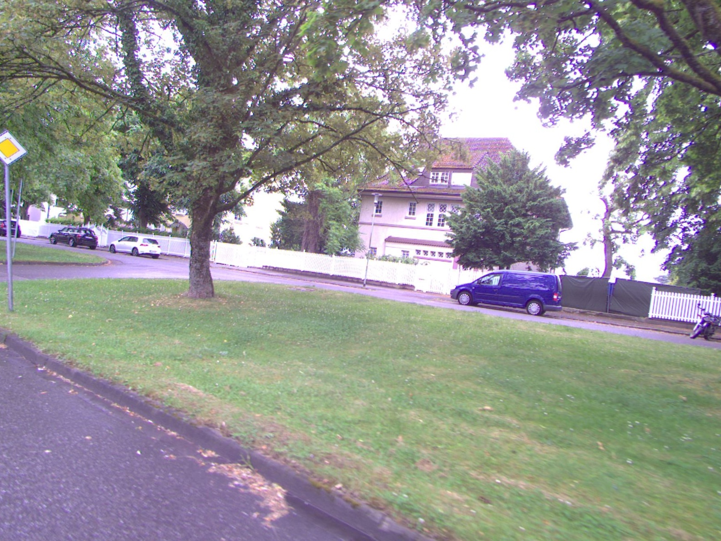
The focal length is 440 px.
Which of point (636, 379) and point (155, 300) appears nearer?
point (636, 379)

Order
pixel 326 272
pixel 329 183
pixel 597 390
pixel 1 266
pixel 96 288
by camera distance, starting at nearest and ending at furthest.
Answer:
pixel 597 390, pixel 96 288, pixel 1 266, pixel 329 183, pixel 326 272

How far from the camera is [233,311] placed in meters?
10.0

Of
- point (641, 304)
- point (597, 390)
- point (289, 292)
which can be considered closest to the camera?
point (597, 390)

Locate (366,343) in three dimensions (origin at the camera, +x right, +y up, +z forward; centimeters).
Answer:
(11, -129, 816)

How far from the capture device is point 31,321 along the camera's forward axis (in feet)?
23.6

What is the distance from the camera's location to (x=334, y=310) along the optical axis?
11.8 metres

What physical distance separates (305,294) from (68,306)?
6853 millimetres

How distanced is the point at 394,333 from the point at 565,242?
20.6 m

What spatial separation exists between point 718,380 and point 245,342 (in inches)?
283

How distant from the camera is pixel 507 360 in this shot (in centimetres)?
733

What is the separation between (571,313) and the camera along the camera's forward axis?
876 inches

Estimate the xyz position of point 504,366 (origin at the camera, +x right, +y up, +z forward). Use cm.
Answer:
(226, -145, 689)

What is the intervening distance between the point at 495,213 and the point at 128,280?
60.1 ft

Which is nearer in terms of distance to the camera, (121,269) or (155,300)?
(155,300)

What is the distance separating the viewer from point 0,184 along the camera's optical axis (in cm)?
2332

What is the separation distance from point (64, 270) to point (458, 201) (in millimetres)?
24980

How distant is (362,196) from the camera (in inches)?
1455

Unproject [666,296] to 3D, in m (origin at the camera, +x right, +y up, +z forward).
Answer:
(14.23, -1.19, 20.52)

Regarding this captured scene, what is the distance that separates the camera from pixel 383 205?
35914 mm

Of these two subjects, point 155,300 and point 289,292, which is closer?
point 155,300

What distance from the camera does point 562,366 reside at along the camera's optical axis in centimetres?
718

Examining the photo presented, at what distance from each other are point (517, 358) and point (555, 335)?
383 centimetres
